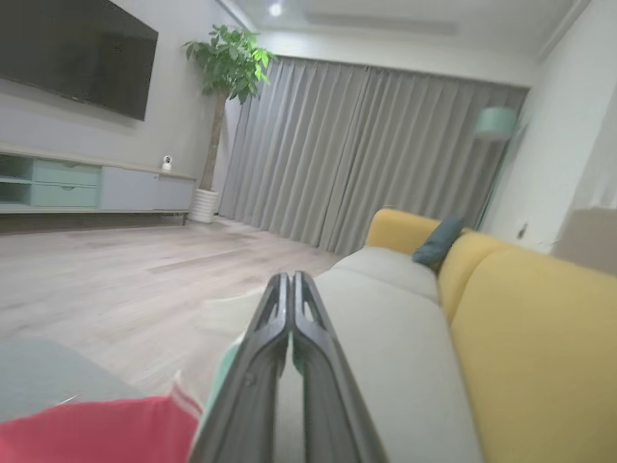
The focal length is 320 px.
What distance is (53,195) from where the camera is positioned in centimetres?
193.0

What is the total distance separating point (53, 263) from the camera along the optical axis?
1.556 m

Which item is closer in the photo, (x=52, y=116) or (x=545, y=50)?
(x=52, y=116)

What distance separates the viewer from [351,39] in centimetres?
366.1

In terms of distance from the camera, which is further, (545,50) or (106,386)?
(545,50)

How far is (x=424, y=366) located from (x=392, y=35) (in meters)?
3.667

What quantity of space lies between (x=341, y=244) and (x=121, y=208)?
2349 mm

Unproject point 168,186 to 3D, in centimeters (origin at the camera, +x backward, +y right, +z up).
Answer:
(-282.4, -126.7, 40.3)

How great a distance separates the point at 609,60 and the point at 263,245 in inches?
105.43

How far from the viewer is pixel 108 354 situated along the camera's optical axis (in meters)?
0.994

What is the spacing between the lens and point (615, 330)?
432 mm

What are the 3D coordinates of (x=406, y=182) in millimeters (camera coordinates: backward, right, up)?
(-3568, 1056, 519)

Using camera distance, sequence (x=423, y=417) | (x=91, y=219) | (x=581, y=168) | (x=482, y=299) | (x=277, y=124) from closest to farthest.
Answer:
(x=423, y=417) < (x=482, y=299) < (x=581, y=168) < (x=91, y=219) < (x=277, y=124)

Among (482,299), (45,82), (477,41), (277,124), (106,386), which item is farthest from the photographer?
(277,124)

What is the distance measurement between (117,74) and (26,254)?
155.0 centimetres

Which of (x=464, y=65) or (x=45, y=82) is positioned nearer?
(x=45, y=82)

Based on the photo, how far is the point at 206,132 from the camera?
3.632 m

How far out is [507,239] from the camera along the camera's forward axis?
2.188 m

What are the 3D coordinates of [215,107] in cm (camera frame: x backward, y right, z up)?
(-347.9, -100.7, 133.3)

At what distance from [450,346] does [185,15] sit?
3429mm

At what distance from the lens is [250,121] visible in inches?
163.33

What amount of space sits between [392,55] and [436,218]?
1.774m

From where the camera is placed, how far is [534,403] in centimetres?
49.9
